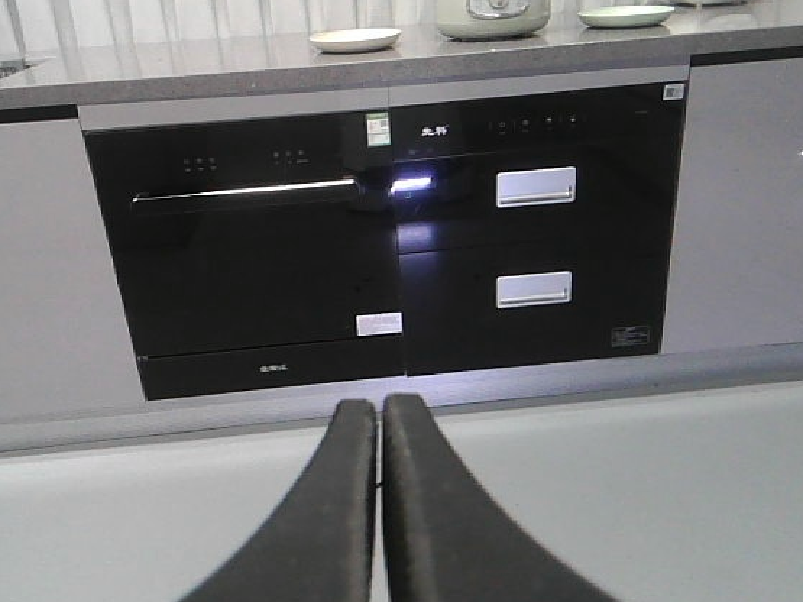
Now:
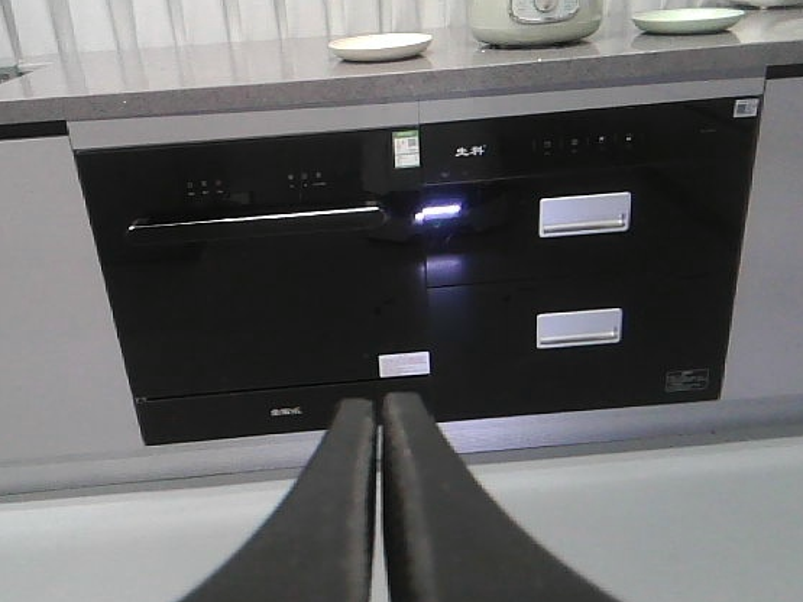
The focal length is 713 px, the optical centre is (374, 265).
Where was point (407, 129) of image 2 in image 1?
[378, 111]
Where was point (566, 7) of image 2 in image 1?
[517, 4]
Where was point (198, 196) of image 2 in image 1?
[194, 171]
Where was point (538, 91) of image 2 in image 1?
[493, 78]
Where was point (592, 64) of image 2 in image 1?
[538, 53]
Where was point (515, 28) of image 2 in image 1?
[474, 22]
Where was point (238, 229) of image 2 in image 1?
[229, 201]
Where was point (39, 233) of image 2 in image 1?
[52, 206]
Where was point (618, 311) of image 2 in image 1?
[568, 274]
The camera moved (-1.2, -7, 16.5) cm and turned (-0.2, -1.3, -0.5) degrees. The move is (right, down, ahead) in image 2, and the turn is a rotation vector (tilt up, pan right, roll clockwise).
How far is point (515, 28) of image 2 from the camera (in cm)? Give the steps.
In image 1: (474, 22)
Lens distortion: small
Without the rotation = (474, 22) rotated by (0.2, 1.3, 0.5) degrees = (493, 19)
Shift in x = 493 - 515 = -22 px
Pixels from centre = 493 - 374 = 119 px
Depth = (focal length * move right - pixels from centre * move ahead) / shift = (713 * (-1.2) - 119 * 16.5) / (-22) = (-855.6 - 1963.5) / (-22) = -2819.1 / (-22) = 128.1 cm
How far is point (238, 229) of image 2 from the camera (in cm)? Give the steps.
In image 1: (229, 201)
Lens distortion: small
Without the rotation = (229, 201) rotated by (0.2, 1.3, 0.5) degrees = (246, 198)
Shift in y = 198 - 229 = -31 px
Pixels from centre = 198 - 265 = -67 px
Depth = (focal length * move down - pixels from centre * move ahead) / shift = (713 * (-7) - (-67) * 16.5) / (-31) = (-4991 - (-1105.5)) / (-31) = -3885.5 / (-31) = 125.3 cm
